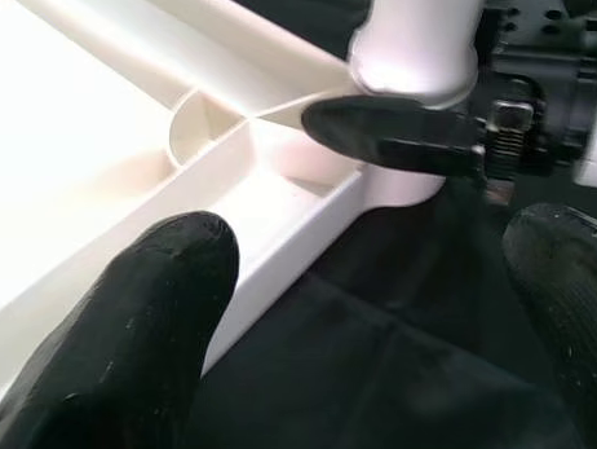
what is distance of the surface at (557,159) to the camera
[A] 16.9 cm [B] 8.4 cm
[A]
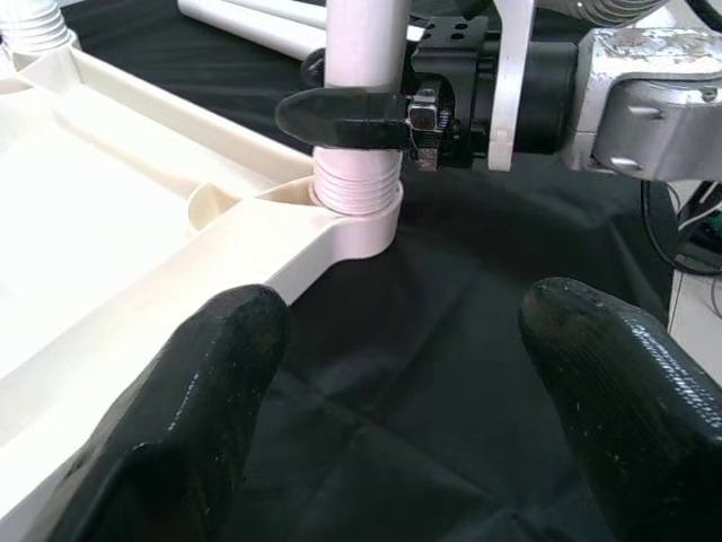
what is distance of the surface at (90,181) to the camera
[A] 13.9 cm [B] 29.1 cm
[B]
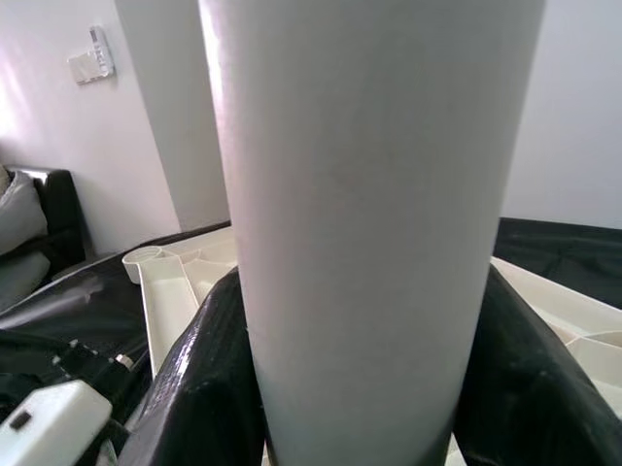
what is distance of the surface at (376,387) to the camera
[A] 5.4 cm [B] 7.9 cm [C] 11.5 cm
[A]
